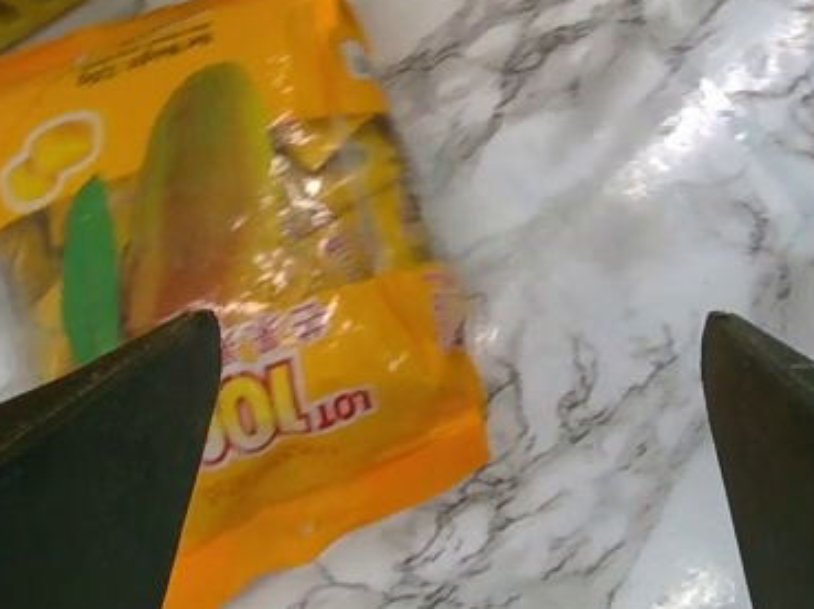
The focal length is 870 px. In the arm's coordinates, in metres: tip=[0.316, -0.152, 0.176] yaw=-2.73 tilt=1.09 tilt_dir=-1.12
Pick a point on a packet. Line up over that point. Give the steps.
Packet: pixel (186, 157)
Spot straight below the gripper: (510, 375)
Gap right in the image ≈ -0.086 m
Gap up in the image ≈ 0.058 m
Image right, in the arm's axes = (cos(yaw), sin(yaw)) = (cos(-2.73), sin(-2.73)) = (-0.916, -0.400)
Image up, in the arm's axes = (-sin(yaw), cos(yaw)) = (0.400, -0.916)
Move = gap right × image right + gap up × image up = -0.086 × (-0.916, -0.400) + 0.058 × (0.400, -0.916) = (0.102, -0.019) m
Goal = tip + move = (0.316, -0.152) + (0.102, -0.019) = (0.418, -0.171) m
Length of the move = √(0.102² + (-0.019)²) = 0.104 m
Already lined up (within 0.02 m)? 0.104 ≥ 0.02, so no
